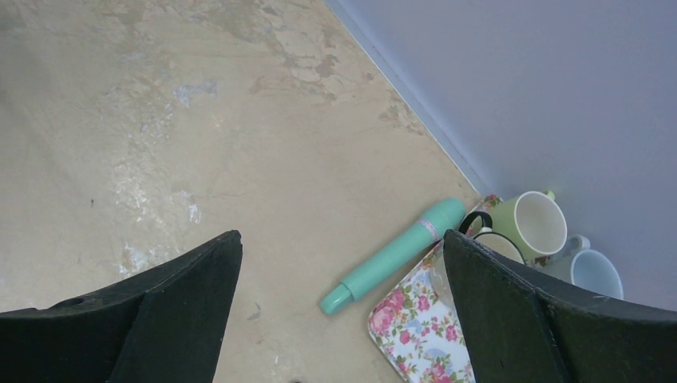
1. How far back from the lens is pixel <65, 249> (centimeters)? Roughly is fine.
It's roughly 36cm from the lens.
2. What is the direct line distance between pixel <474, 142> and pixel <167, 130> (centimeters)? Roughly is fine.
Roughly 44cm in a straight line.
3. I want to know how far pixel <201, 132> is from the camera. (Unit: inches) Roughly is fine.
About 17in.
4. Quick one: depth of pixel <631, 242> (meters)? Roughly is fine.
Close to 0.44m.
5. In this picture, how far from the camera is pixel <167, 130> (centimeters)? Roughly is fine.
Maybe 43cm.
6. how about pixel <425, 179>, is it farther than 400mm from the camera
Yes
